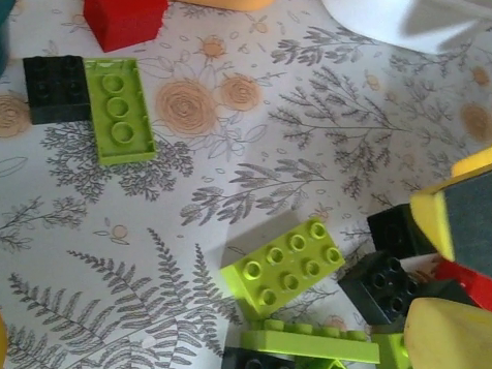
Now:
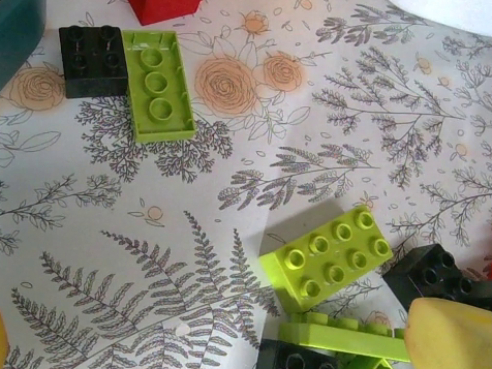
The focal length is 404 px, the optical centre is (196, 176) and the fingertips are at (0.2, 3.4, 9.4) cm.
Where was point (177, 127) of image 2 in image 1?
[139, 149]
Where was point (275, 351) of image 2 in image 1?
[235, 358]
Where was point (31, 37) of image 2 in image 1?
out of view
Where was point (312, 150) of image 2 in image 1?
[269, 165]
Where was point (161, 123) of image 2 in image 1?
[124, 145]
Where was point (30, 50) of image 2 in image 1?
out of view
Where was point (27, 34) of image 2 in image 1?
out of view
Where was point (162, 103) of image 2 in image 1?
[124, 127]
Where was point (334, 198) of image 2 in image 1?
[291, 211]
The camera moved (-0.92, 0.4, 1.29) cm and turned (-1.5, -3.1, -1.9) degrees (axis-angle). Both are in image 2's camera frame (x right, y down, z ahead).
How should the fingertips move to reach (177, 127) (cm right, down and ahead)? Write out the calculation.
In image 1: (139, 149)
Lens distortion: small
With the camera's turn undone = (139, 149) rotated by (1.5, 3.1, 1.9) degrees = (162, 137)
Disparity in x = 162 − 177 = -15 px
Pixels from centre = 162 − 196 = -34 px
Depth = (focal length × move right − pixels from centre × move ahead) / disparity = (404 × (-0.92) − (-34) × 1.29) / (-15) = (-371.68 − (-43.86)) / (-15) = -327.82 / (-15) = 21.9 cm
Right of the camera = (x − centre x) × depth / focal length = (177 − 196) × 21.9 / 404 = -1.0 cm
Down from the camera = (y − centre y) × depth / focal length = (127 − 176) × 21.9 / 404 = -2.7 cm
Offset = (right, down, depth) − fingertips = (-1.0, -2.7, 21.9) − (0.2, 3.4, 9.4) = (-1.2, -6.1, 12.5) cm
Between the fingers? no
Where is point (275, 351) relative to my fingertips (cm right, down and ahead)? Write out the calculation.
In image 1: (235, 358)
Lens distortion: small
With the camera's turn undone = (235, 358) rotated by (1.5, 3.1, 1.9) degrees = (251, 348)
Disparity in x = 251 − 275 = -24 px
Pixels from centre = 251 − 196 = 55 px
Depth = (focal length × move right − pixels from centre × move ahead) / disparity = (404 × (-0.92) − 55 × 1.29) / (-24) = (-371.68 − 70.95) / (-24) = -442.63 / (-24) = 18.4 cm
Right of the camera = (x − centre x) × depth / focal length = (275 − 196) × 18.4 / 404 = 3.6 cm
Down from the camera = (y − centre y) × depth / focal length = (351 − 176) × 18.4 / 404 = 8.0 cm
Offset = (right, down, depth) − fingertips = (3.6, 8.0, 18.4) − (0.2, 3.4, 9.4) = (3.4, 4.6, 9.0) cm
Between the fingers? no
